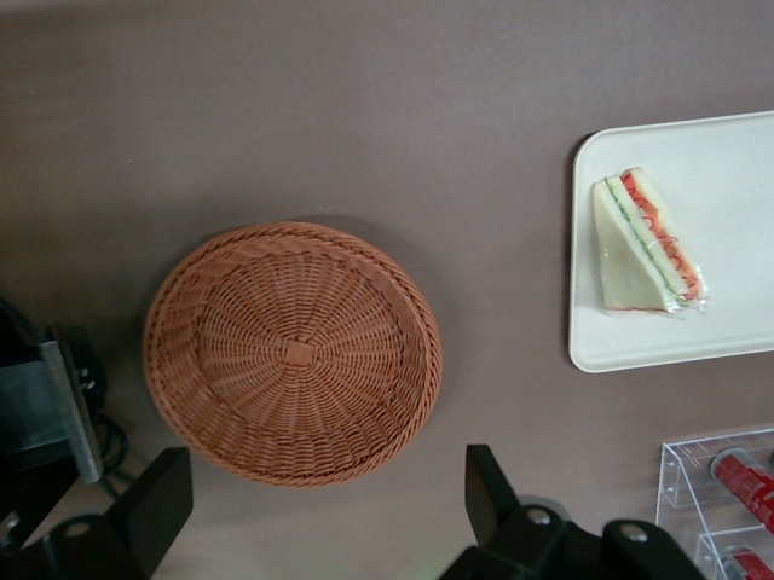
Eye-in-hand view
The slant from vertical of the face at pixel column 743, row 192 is 89 degrees.
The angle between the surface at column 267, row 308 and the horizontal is 5 degrees.
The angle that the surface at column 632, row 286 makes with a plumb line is 8 degrees.
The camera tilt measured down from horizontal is 70 degrees.
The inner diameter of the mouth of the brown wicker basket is 27.2 cm.
